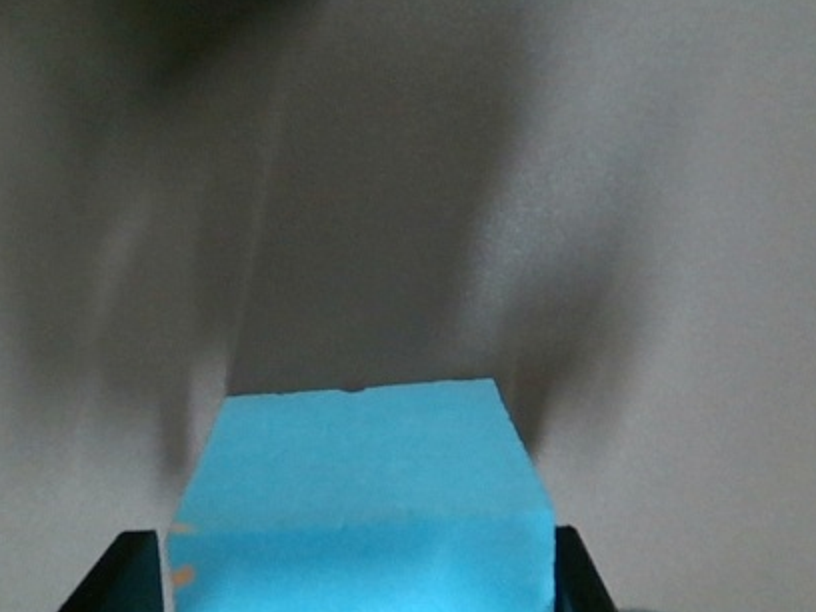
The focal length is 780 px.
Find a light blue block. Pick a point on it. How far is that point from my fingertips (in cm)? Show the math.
Where the fingertips would meet: pixel (349, 561), depth ≈ 16.4 cm
Light blue block: pixel (363, 557), depth ≈ 11.7 cm
Forward = object depth − fingertip depth = 11.7 − 16.4 = -4.7 cm
Right of the fingertips ≈ 0.5 cm
Down from the fingertips ≈ -1.8 cm
Straight-line distance = √(forward² + right² + down²) = √((-4.7)² + 0.5² + (-1.8)²) = 5.1 cm
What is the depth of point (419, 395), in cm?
16.8
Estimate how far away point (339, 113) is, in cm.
15.9
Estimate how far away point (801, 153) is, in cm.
16.6
